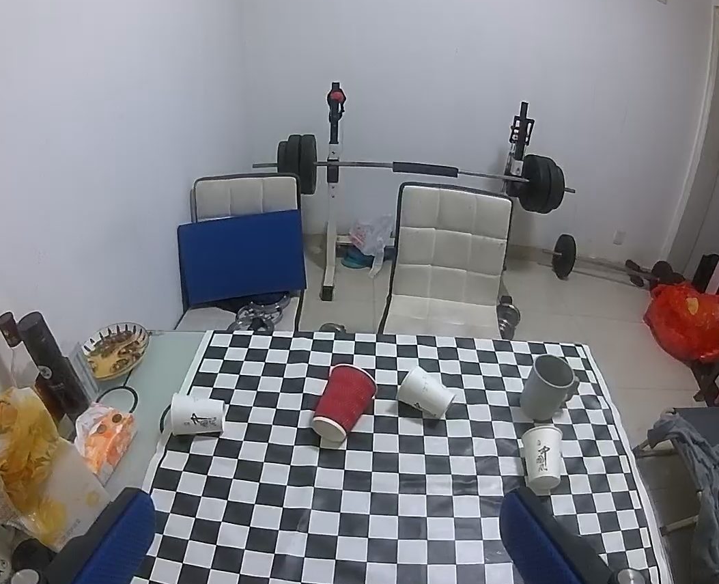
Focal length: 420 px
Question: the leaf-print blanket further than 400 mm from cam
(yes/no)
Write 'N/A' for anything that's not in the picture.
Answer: N/A

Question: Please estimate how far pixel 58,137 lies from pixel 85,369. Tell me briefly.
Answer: Just about 490 mm.

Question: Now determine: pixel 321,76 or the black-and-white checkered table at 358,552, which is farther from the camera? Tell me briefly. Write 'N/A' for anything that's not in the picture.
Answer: Pixel 321,76 is farther.

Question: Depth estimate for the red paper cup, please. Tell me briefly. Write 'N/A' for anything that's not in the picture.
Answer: Roughly 653 mm from the viewpoint.

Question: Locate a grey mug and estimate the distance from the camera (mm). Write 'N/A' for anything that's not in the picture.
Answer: 546,385, 676 mm

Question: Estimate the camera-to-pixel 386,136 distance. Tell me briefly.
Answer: I'd estimate 2287 mm.

